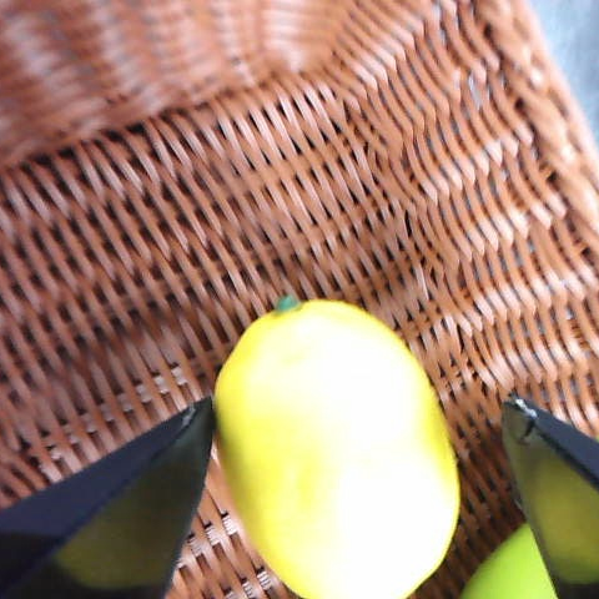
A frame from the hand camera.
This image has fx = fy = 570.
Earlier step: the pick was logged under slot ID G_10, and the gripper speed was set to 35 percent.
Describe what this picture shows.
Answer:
A gripper's two dark fingers are on either side of a yellow lemon in a brown woven basket, with part of a bright green object at the bottom right.
How much more must the gripper move forward for its fingers to be level with the basket seen at x=327, y=164 (cm)? Format: JSON
Answer:
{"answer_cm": 7.3}
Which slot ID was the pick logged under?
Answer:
The pick was logged under slot ID G_10.
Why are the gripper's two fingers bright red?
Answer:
They aren't red; they're dark.
With depth held fixed, what translation aligns the gripper with the basket seen at x=327, y=164 (cm)? Format: JSON Use signs: + is right and up.
Answer:
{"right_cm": -1.1, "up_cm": 4.9}
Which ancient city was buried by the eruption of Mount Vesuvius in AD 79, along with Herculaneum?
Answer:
Pompeii
Move the end effector until it points at the small bright yellow oval lemon seen at x=332, y=451 — how far in each direction, sideways and vertical (cm)? Format: JSON Count right and up as positive.
Answer:
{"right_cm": -0.6, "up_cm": -0.1}
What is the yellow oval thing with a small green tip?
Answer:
It is a lemon, possibly an artificial one.
